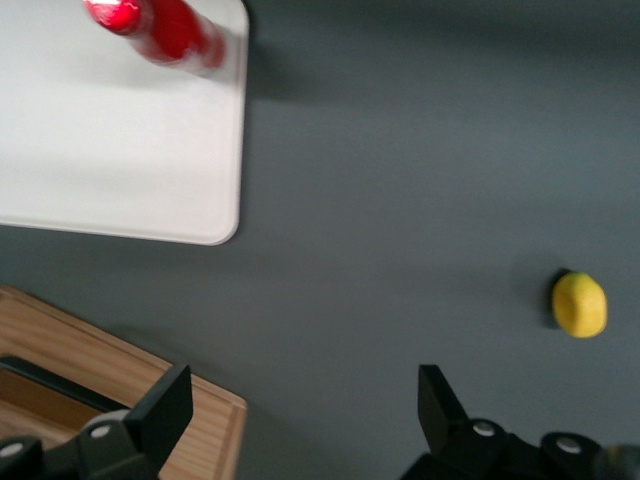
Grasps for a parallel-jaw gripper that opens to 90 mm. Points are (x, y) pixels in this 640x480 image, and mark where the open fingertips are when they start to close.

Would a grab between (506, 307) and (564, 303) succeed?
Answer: No

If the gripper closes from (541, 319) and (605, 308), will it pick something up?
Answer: Yes

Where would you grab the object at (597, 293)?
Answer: [[561, 332], [592, 270]]

